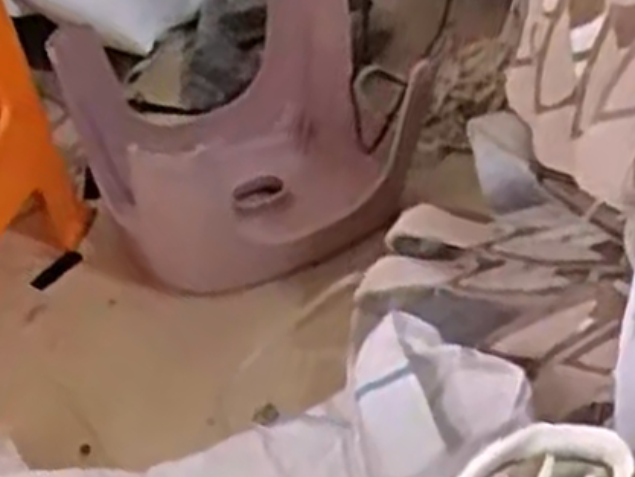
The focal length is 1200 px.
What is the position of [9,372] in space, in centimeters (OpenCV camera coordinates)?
(-27.3, 11.9, 105.4)

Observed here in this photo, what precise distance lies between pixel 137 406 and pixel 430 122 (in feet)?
1.431

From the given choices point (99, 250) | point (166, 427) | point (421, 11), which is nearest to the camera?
point (166, 427)

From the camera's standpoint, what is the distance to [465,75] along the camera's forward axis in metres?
1.242

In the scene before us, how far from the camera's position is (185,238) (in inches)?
39.72

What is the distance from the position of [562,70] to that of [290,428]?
0.332 m

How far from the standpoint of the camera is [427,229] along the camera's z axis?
92.9 cm

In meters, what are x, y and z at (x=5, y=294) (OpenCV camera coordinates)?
(-0.278, 0.050, 1.060)

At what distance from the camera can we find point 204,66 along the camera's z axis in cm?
131.8

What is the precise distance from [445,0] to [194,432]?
1.917 feet

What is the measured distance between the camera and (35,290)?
1077 mm

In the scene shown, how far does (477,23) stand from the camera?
4.341 feet

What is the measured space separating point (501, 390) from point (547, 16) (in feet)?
0.864

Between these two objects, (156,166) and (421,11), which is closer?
(156,166)

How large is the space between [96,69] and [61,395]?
0.321m

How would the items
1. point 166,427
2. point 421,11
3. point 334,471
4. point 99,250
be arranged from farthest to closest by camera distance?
point 421,11 > point 99,250 > point 166,427 > point 334,471

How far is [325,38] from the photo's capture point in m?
1.179

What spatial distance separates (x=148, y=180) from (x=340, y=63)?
29.4 centimetres

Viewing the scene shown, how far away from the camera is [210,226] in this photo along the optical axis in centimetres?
101.2

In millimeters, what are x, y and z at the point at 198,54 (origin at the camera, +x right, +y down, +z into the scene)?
(-130, -201, 1313)

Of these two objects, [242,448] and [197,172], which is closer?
[242,448]

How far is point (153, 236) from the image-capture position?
99.7 centimetres

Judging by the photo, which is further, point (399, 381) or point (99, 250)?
point (99, 250)
